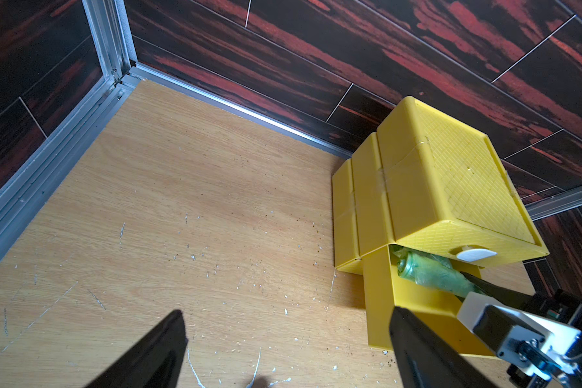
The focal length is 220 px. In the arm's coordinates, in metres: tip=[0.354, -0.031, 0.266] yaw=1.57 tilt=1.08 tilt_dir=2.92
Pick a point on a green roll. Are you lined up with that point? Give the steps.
Green roll: at (431, 272)
Spot straight below the gripper: (213, 336)
Offset right in the image: about 0.279 m
Offset up in the image: about 0.075 m
Image right, in the arm's axes = (cos(yaw), sin(yaw)) = (cos(1.57), sin(1.57)) = (0.001, 1.000)
Image up, in the arm's axes = (-sin(yaw), cos(yaw)) = (-1.000, 0.001)
Move = offset right * image right + offset up * image up = 0.279 * (0.001, 1.000) + 0.075 * (-1.000, 0.001) = (-0.075, 0.279) m
Target = tip + move = (0.354, -0.031) + (-0.075, 0.279) = (0.279, 0.248) m
Distance to move = sqrt((-0.075)^2 + 0.279^2) = 0.289 m
Lined up (within 0.02 m)? 0.289 >= 0.02, so no
